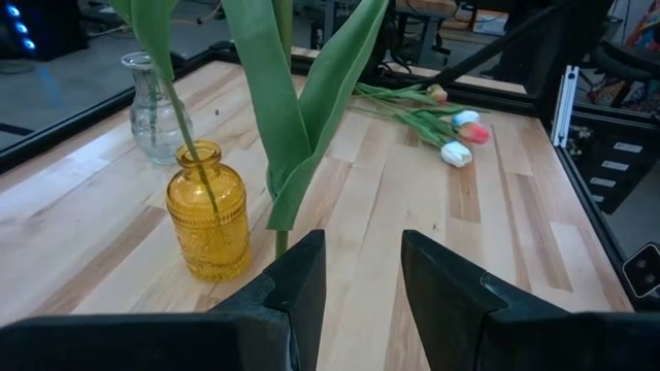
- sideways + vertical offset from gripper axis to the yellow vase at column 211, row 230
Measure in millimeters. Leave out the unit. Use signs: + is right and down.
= -110, 70
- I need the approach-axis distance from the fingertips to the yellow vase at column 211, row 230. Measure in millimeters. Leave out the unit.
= 148
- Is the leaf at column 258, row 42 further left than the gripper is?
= Yes
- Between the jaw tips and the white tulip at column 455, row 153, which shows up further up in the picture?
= The white tulip at column 455, row 153
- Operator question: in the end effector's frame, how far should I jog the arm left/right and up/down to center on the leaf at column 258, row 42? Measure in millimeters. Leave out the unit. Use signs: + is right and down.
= -32, -62
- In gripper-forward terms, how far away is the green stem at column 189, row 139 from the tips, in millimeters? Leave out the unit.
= 134
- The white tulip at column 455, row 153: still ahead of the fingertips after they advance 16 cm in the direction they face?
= Yes
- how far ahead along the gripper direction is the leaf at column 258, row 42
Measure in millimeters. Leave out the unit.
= 7
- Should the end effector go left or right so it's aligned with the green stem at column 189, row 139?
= left
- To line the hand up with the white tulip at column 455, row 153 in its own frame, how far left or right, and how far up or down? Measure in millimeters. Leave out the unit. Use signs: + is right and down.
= 168, 63
